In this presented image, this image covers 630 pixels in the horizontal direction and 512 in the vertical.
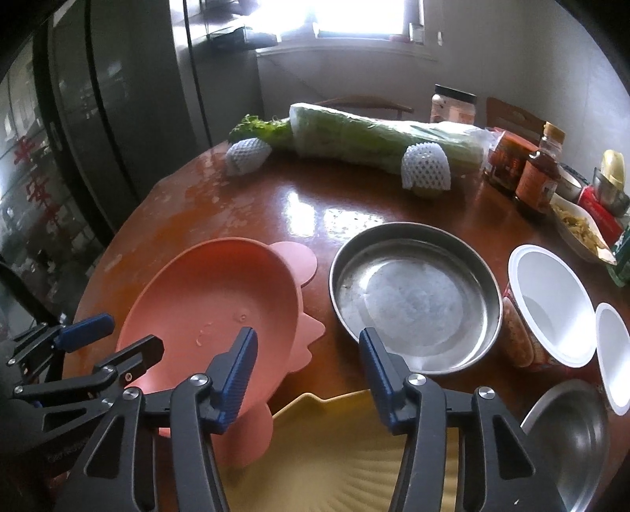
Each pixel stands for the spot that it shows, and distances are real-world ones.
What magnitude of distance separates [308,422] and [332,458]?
0.096ft

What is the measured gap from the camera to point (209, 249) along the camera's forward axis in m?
0.192

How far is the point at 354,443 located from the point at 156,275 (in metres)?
0.191

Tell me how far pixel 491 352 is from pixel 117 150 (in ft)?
4.228

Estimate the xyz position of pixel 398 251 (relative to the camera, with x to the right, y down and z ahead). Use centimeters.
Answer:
(7.9, -1.6, 20.9)

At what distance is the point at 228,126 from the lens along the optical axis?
2.743ft

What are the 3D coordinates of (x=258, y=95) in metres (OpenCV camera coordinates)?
(-0.275, -0.908, 1.013)

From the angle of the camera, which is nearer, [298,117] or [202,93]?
[298,117]

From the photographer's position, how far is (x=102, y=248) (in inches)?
48.48

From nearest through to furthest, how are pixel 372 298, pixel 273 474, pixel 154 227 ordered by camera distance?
pixel 273 474 → pixel 372 298 → pixel 154 227

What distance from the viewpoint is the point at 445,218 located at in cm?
24.7

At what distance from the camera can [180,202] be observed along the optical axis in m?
0.303

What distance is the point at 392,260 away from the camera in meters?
0.206

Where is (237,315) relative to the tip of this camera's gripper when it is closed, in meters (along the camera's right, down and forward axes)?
(-0.055, -0.003, 0.042)

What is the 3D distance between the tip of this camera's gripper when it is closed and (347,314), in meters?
0.052

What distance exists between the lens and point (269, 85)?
101.1 cm

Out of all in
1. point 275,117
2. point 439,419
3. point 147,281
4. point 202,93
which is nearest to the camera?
point 439,419

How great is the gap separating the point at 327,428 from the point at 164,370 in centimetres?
11.9

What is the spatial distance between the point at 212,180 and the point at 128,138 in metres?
0.785

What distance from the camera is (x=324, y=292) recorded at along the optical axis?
0.191 m

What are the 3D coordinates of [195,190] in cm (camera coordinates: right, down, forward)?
(-17.4, -12.0, 32.4)

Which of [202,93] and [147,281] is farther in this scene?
[202,93]

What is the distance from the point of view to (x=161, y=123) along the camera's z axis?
0.624m

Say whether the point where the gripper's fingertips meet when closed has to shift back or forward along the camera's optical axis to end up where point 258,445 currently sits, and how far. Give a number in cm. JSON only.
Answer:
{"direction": "back", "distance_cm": 3.8}

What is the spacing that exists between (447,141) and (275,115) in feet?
3.876

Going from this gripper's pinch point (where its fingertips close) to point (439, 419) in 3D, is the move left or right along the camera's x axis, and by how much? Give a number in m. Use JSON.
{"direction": "right", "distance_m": 0.036}

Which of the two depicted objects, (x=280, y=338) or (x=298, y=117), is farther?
(x=298, y=117)
